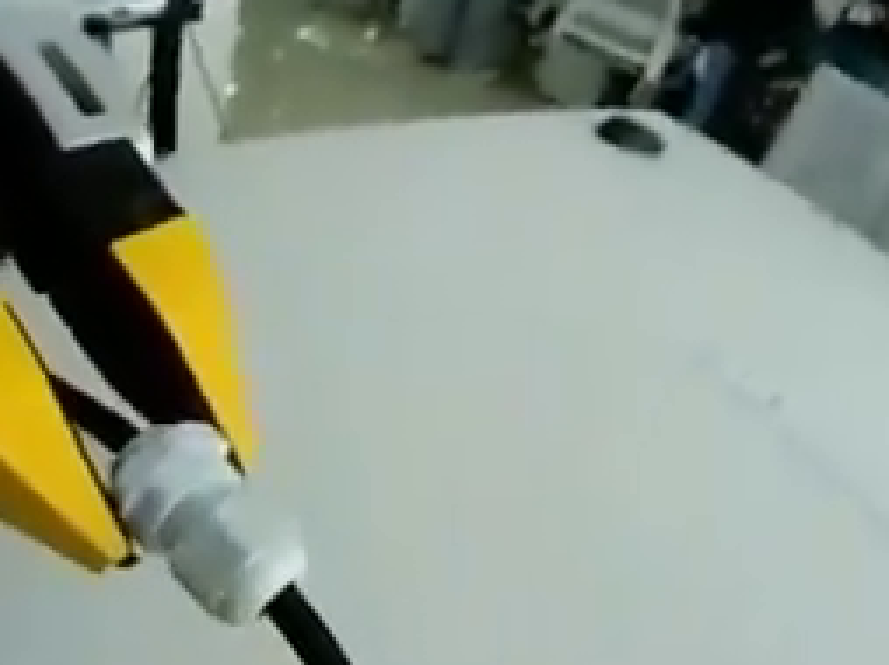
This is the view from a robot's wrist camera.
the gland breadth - 17mm
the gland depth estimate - 101mm
